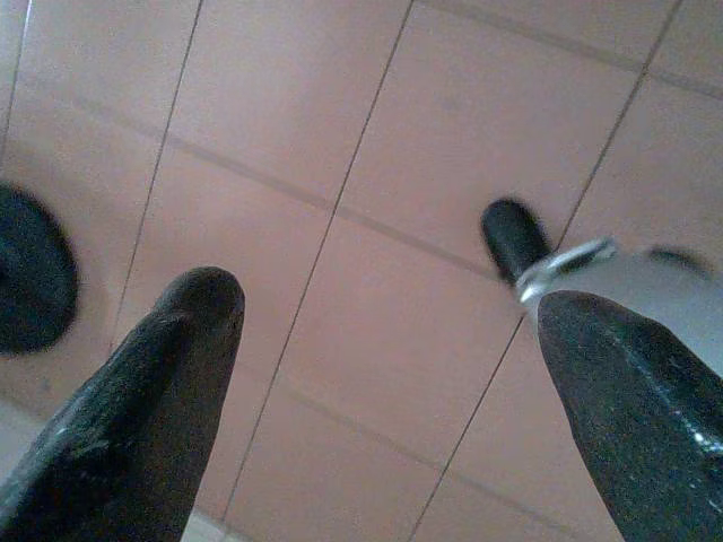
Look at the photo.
Estimate the camera's range to point x=0, y=131. Measure in millimeters. No need to be exact. Just the number. Answer: 771
How far back from the lens is point x=451, y=516? Measure in millimeters. No need to be exact. Just the number. Answer: 739
How far is point x=480, y=252 from point x=367, y=164? Measure in millimeters. No need to be exact. Just the number. Answer: 204
